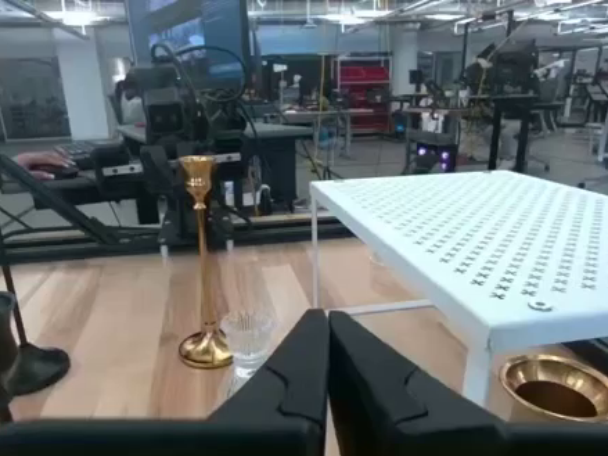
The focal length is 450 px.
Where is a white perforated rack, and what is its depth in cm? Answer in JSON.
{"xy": [547, 262], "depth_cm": 23.9}
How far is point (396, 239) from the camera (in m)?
0.285
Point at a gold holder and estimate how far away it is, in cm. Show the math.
Pixel: (205, 354)
Edge pixels: (204, 155), (204, 367)
Apparent span = 367 - 155 = 212 px
Actual span ≈ 19.5 cm
Distance from the camera = focal length · actual span / apparent span = 450 · 19.5 / 212 = 41.4 cm
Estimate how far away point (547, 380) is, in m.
0.140
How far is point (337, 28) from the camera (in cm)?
405.7
